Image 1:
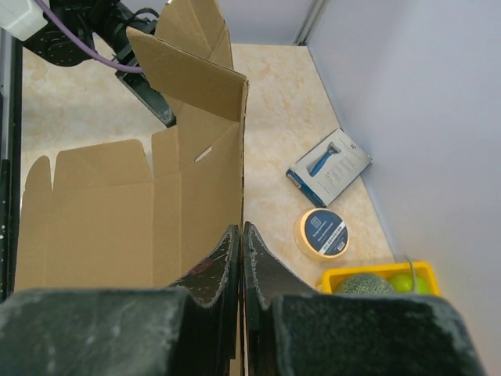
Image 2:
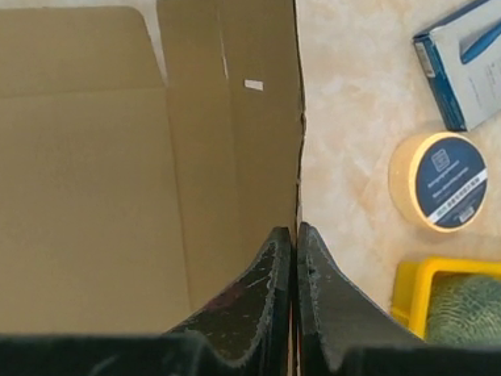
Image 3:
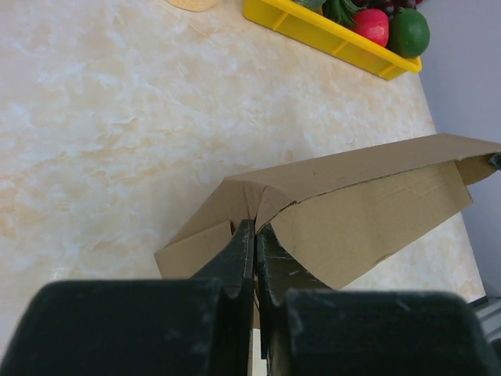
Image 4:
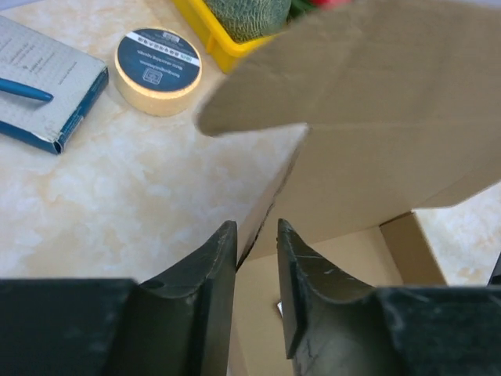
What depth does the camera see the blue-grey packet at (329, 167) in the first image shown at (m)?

Looks like 0.684 meters.

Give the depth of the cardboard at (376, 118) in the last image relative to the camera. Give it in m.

It's about 0.153 meters away.

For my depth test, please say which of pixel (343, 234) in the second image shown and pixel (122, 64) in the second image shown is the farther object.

The more distant is pixel (343, 234) in the second image shown.

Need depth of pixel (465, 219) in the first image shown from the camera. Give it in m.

Somewhere near 0.532 meters.

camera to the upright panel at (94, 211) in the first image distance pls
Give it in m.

I'd estimate 0.459 meters.

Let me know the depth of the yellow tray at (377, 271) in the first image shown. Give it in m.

Depth: 0.581 meters.

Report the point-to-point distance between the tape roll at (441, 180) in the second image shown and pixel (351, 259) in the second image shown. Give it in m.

About 0.122 meters, straight-line.

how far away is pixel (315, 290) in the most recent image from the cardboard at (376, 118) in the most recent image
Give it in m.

approx 0.113 meters

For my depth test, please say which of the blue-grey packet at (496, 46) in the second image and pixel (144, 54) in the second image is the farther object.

the blue-grey packet at (496, 46) in the second image

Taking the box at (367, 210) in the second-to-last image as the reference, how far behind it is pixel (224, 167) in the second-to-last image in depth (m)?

Looks like 0.155 meters.

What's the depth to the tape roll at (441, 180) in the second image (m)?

The tape roll at (441, 180) in the second image sits about 0.506 meters away.

